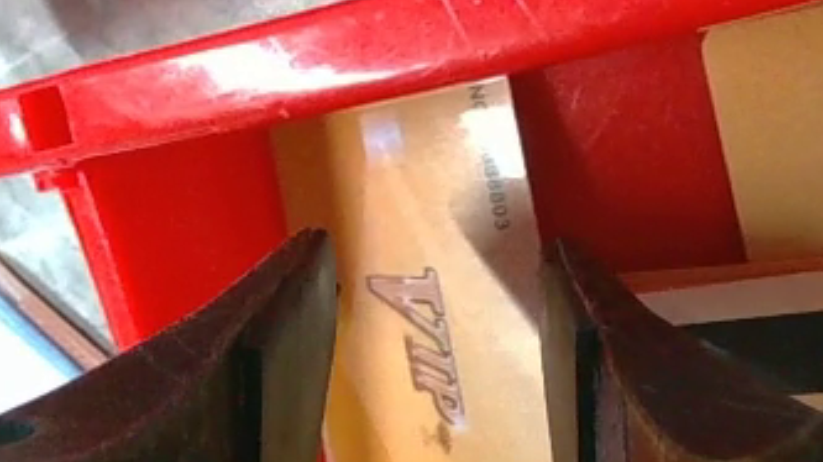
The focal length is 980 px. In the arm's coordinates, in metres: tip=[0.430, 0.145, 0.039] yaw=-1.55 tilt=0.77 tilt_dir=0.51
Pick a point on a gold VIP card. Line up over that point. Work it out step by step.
Gold VIP card: at (433, 364)
Where the gripper would land: (498, 210)
Gap right in the image: about -0.012 m
Gap up in the image: about -0.030 m
Image right, in the arm's axes = (cos(yaw), sin(yaw)) = (cos(-1.55), sin(-1.55)) = (0.021, -1.000)
Image up, in the arm's axes = (-sin(yaw), cos(yaw)) = (1.000, 0.021)
Move = gap right * image right + gap up * image up = -0.012 * (0.021, -1.000) + (-0.030) * (1.000, 0.021) = (-0.030, 0.011) m
Goal = tip + move = (0.430, 0.145) + (-0.030, 0.011) = (0.400, 0.156) m
Distance to move = sqrt((-0.030)^2 + 0.011^2) = 0.032 m
Lined up before the move (within 0.02 m)? 0.032 >= 0.02, so no
